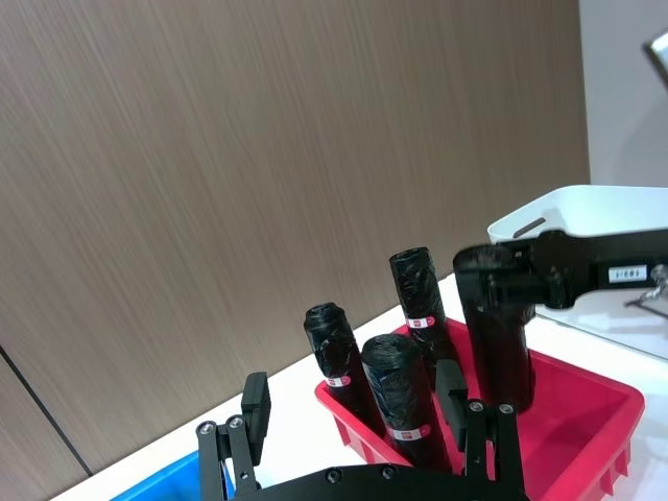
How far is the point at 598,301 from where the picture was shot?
0.448 metres

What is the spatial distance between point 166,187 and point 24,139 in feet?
0.476

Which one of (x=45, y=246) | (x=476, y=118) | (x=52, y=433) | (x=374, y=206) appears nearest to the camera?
(x=45, y=246)

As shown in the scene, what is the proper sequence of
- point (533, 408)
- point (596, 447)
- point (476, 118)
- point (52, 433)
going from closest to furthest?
1. point (596, 447)
2. point (533, 408)
3. point (52, 433)
4. point (476, 118)

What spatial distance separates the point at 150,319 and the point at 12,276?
0.152 metres

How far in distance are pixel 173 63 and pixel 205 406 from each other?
445mm

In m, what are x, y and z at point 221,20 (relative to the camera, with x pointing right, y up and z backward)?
(-0.136, 0.267, -0.486)

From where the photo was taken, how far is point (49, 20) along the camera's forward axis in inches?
16.35

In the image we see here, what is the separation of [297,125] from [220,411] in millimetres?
404

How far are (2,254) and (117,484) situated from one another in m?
0.299

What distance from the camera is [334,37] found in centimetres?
55.1

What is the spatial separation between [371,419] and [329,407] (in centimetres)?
4.8

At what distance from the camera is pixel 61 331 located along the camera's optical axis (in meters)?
0.471

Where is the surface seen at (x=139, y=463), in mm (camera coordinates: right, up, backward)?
(-247, -276, -511)

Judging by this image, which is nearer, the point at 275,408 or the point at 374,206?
the point at 275,408

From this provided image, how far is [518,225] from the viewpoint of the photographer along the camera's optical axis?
1.942 ft

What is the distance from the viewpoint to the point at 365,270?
64.6cm

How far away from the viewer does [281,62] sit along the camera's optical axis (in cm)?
52.7

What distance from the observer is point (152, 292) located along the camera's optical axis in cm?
50.9

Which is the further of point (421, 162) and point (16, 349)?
point (421, 162)

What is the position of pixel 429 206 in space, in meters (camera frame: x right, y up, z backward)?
(0.154, 0.063, -0.678)

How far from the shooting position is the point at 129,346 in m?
0.508

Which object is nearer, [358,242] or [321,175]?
[321,175]
